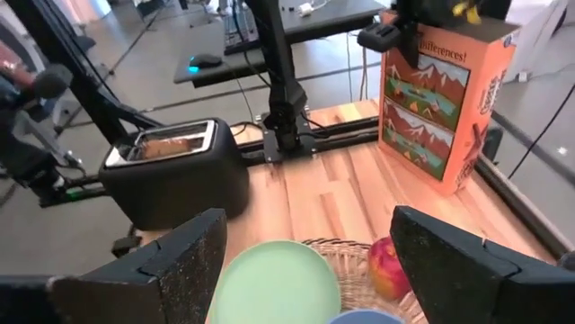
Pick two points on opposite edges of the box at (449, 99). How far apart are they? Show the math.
Actual span ≈ 20.0 cm
Endpoints: (381, 77), (491, 113)
Span in the image = √((491 - 381)² + (113 - 77)²) = 116 px
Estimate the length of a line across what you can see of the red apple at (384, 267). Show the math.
Actual span ≈ 8.3 cm
Endpoints: (374, 243), (397, 299)
Span in the image = √((397 - 374)² + (299 - 243)²) = 61 px
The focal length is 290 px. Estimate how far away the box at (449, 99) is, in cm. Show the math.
Depth = focal length × actual span / span in the image = 290 × 20.0 / 116 = 50.0 cm
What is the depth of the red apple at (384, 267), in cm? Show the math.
Depth = focal length × actual span / span in the image = 290 × 8.3 / 61 = 39.5 cm
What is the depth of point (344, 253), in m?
0.505
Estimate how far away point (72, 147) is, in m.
2.623
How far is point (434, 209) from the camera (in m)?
0.545
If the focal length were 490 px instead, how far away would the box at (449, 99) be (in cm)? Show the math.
Depth = focal length × actual span / span in the image = 490 × 20.0 / 116 = 84.5 cm
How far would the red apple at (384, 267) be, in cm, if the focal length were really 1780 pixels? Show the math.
Depth = focal length × actual span / span in the image = 1780 × 8.3 / 61 = 242.2 cm
